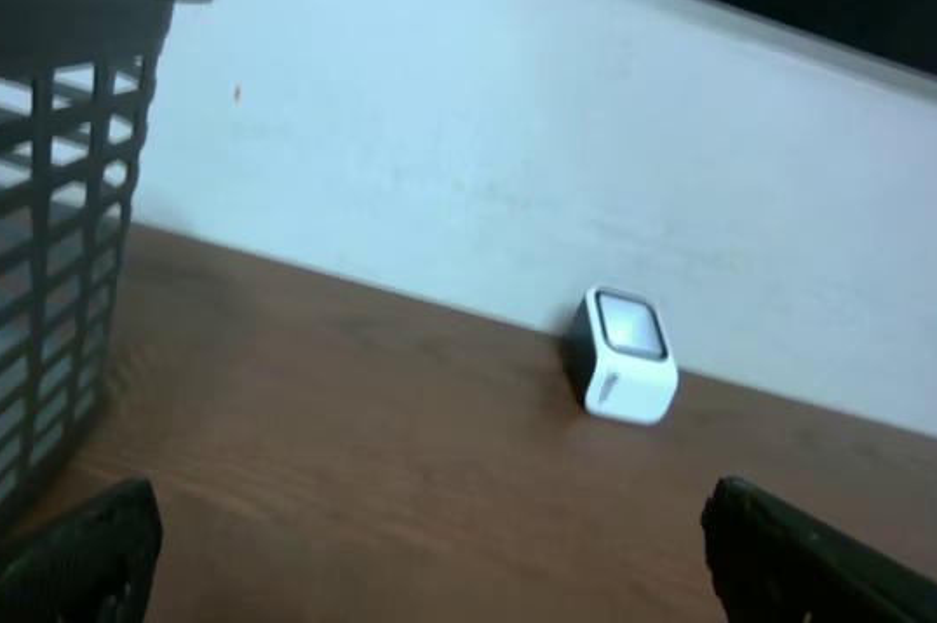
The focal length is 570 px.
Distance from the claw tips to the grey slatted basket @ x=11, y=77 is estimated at 17.7 centimeters.
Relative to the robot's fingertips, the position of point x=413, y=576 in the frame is lower.
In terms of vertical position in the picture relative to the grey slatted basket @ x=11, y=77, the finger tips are further down.
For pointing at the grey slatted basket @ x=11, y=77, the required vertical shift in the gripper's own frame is up.
